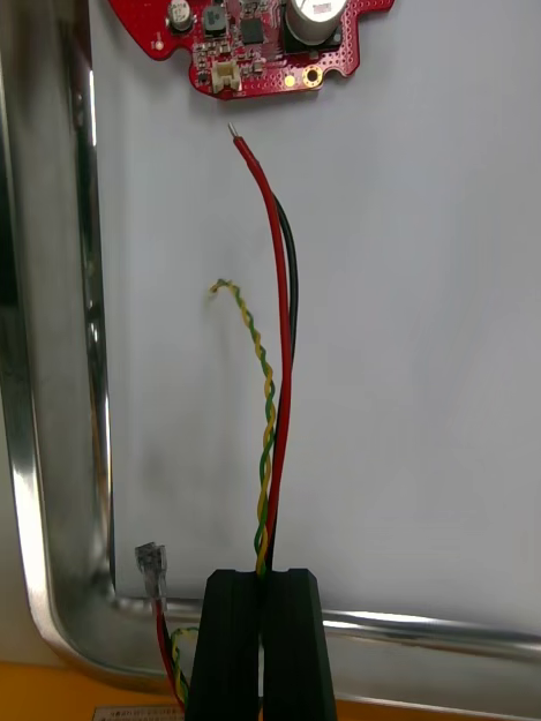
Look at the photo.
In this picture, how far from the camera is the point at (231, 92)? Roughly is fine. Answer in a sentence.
In this image, the depth of the point at (231, 92) is roughly 0.14 metres.
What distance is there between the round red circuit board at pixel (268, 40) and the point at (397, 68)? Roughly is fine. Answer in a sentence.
The estimated distance from the point at (397, 68) to the round red circuit board at pixel (268, 40) is 0.04 metres.
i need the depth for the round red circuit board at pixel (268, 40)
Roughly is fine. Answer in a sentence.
The estimated depth of the round red circuit board at pixel (268, 40) from the camera is 0.13 metres.
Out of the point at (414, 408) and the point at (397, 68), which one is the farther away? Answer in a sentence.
Between the point at (414, 408) and the point at (397, 68), the more distant from the lens is the point at (414, 408).
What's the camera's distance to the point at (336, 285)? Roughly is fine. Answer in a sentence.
The point at (336, 285) lies at roughly 0.16 metres from the camera.
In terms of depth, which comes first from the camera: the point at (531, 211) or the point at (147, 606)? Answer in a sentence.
Checking the point at (531, 211) against the point at (147, 606), the one with less depth is the point at (531, 211).
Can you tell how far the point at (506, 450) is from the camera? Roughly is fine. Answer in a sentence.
The range from the camera to the point at (506, 450) is 0.17 metres.
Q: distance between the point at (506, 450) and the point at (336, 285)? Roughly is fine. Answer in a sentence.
The real-world distance between the point at (506, 450) and the point at (336, 285) is approximately 0.09 metres.
